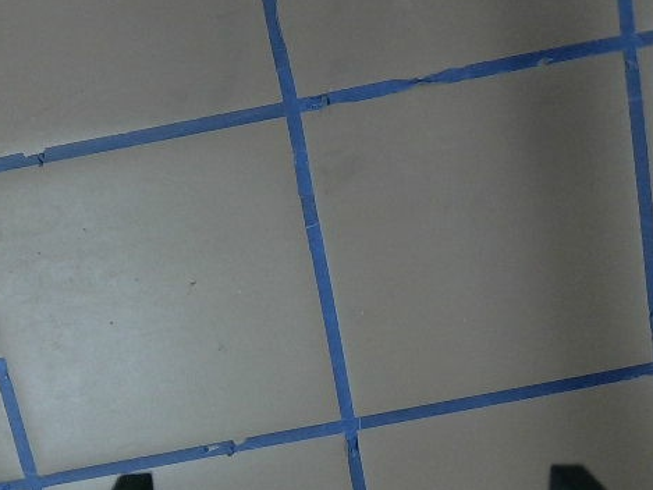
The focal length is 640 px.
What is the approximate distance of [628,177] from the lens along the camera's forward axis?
1.535ft

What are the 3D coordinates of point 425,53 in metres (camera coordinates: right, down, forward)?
(0.068, -0.132, 0.446)

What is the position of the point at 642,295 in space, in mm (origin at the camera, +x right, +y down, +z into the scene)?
(233, 38, 483)

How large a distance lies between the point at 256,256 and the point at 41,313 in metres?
0.163

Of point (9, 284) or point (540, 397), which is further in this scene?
point (540, 397)

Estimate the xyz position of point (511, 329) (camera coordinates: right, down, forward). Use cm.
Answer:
(13.7, 6.3, 48.3)

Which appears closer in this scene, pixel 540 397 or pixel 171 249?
pixel 171 249

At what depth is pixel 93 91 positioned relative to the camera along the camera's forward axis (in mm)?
439

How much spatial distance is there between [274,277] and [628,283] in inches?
10.24

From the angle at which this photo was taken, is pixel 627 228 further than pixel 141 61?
Yes

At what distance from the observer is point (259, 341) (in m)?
0.475

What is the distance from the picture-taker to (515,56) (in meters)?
0.450

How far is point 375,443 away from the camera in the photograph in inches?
19.42

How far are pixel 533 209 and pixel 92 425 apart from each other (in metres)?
0.364

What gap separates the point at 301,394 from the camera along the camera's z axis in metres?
0.484

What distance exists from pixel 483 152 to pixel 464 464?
0.782 ft

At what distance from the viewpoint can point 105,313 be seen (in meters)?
0.466

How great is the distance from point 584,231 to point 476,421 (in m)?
0.162

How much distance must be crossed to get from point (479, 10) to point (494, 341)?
0.777 feet

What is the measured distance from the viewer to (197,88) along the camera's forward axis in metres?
0.442

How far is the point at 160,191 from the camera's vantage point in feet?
1.486
